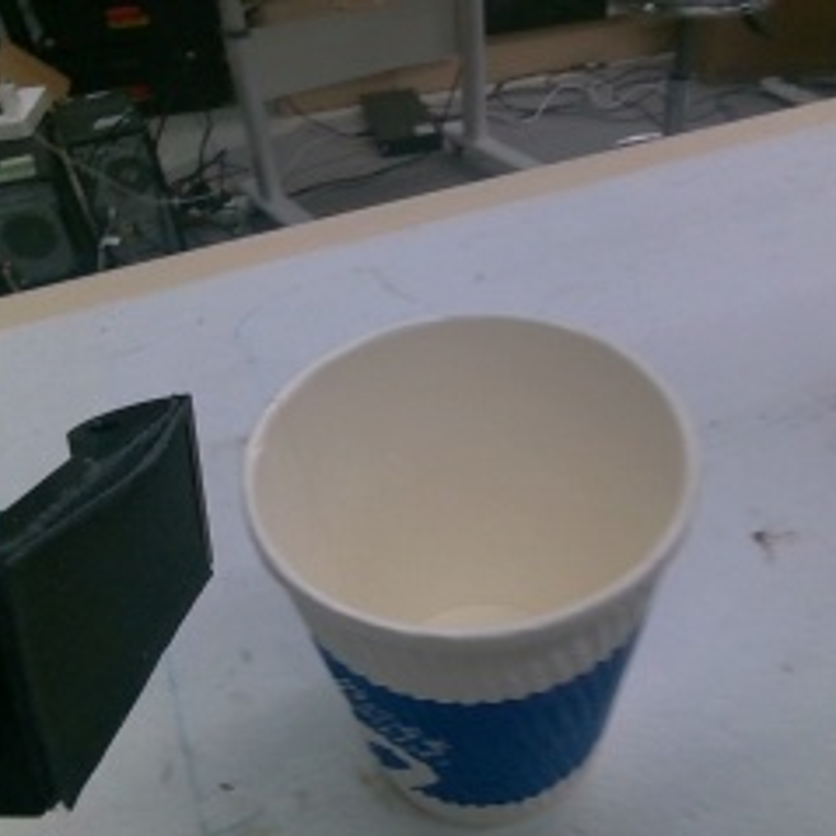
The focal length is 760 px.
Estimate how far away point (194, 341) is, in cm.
33.2
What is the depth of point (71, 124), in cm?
152.1
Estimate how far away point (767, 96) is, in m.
2.36
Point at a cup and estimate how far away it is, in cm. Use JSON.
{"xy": [473, 561], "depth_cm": 19.7}
